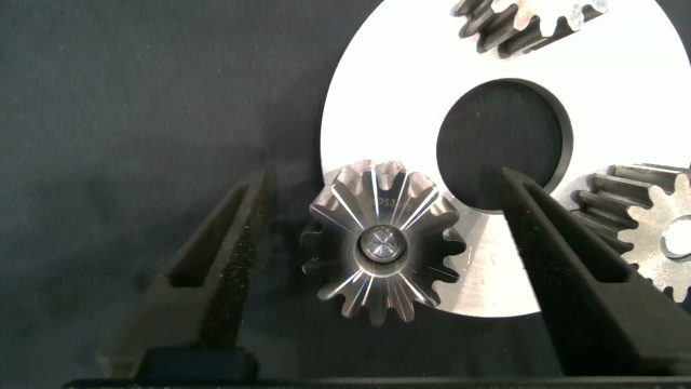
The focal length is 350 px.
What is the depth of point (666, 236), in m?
0.103
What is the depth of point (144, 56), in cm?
13.4
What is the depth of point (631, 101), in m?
0.124
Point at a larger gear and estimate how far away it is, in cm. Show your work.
Pixel: (384, 242)
Opposite edges: (319, 194), (431, 284)
Size in pixels = sqrt((431 - 319)**2 + (284 - 194)**2) = 144 px
Physical size ~ 4.5 cm
Distance from the camera = focal length * physical size / size in pixels = 350 * 4.5 / 144 = 10.9 cm
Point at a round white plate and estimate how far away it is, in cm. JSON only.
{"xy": [606, 76], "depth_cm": 12.3}
